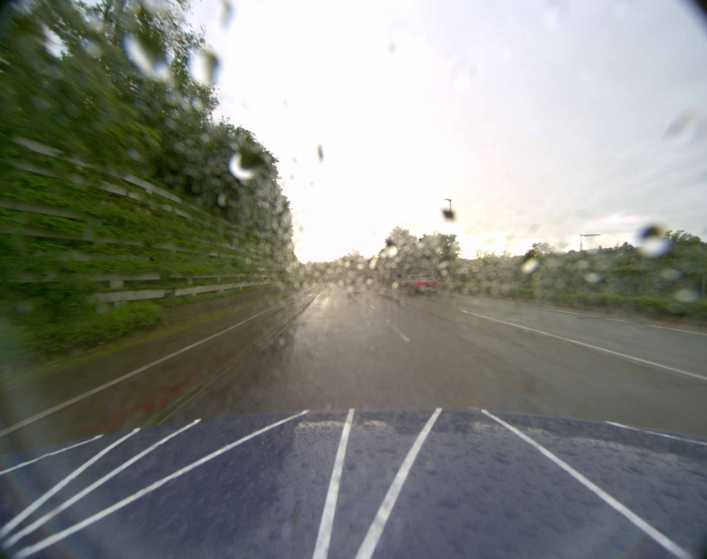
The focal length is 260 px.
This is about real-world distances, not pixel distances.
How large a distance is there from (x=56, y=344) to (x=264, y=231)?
80.5 feet

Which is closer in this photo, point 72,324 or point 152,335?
point 72,324

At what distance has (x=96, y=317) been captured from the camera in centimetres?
592

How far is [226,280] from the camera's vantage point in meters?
13.3

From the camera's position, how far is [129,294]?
742 cm

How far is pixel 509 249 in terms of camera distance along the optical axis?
74131 millimetres

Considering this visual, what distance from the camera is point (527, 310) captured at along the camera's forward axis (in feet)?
34.7

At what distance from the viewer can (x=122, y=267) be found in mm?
7360

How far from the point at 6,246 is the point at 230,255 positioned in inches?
364

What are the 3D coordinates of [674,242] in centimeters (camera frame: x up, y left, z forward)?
(627, -5484, 4400)

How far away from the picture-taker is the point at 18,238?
5.33 metres

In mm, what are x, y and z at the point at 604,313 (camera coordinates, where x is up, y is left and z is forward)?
(-1194, -8768, 8972)

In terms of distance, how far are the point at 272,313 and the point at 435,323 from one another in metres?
6.72

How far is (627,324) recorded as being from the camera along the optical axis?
761cm

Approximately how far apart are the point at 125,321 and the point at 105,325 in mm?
641

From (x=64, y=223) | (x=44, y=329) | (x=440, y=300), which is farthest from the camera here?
(x=440, y=300)

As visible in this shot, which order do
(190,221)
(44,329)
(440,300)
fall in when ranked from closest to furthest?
(44,329) < (190,221) < (440,300)

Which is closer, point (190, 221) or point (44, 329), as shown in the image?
point (44, 329)

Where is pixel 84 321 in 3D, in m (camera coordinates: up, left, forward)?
(-0.91, 5.75, 5.50)

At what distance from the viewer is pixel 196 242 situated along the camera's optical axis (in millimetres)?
11680

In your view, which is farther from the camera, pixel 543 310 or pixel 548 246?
pixel 548 246

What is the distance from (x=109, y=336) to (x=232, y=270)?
786cm

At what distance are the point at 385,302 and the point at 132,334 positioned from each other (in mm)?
11573
